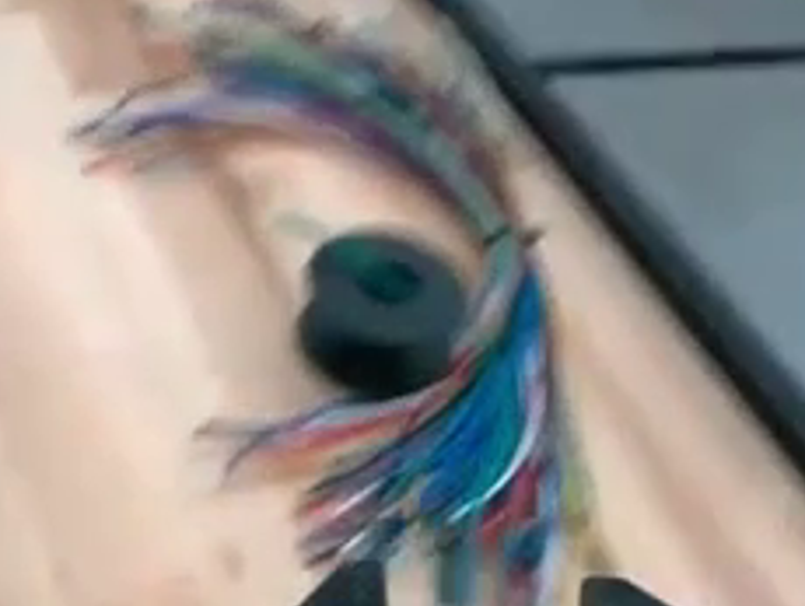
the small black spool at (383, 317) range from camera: 44.4 cm
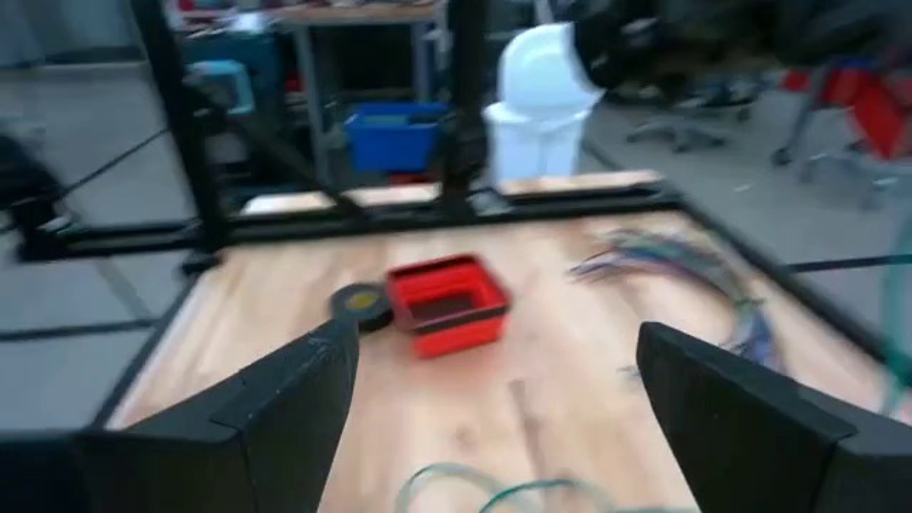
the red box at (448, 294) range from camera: 55.0 cm
